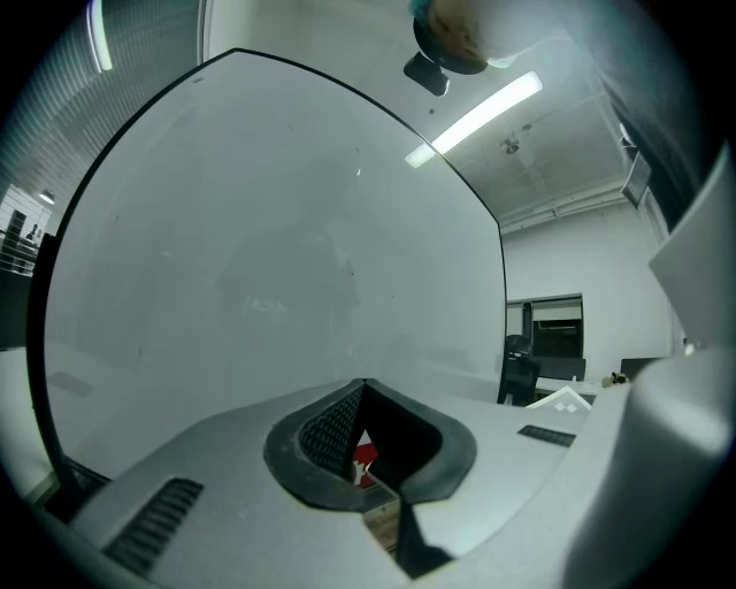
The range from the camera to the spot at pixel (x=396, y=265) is 26.2 cm.
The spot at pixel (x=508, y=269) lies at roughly 242.8 cm from the camera.
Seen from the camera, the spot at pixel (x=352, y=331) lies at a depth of 20.6 cm.
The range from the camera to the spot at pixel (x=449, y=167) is 44.9 cm.
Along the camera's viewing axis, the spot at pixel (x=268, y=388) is 14.6 cm out.
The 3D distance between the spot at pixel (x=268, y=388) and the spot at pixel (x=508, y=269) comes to 339.2 cm.
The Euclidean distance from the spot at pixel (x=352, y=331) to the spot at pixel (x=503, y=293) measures 64.3 cm.
